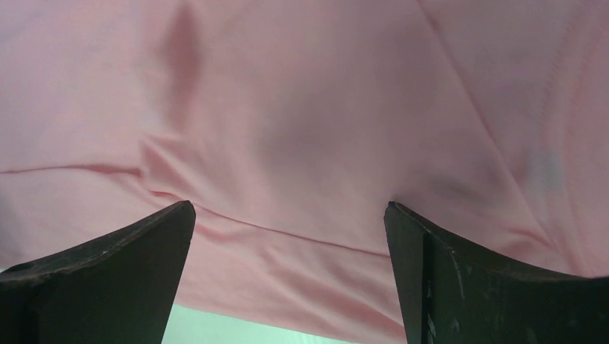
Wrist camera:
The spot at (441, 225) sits 148 mm from the camera.
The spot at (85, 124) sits 225 mm from the camera.
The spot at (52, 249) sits 318 mm from the camera.
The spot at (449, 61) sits 123 mm from the camera.
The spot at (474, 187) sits 137 mm from the camera.
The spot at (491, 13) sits 113 mm from the camera.
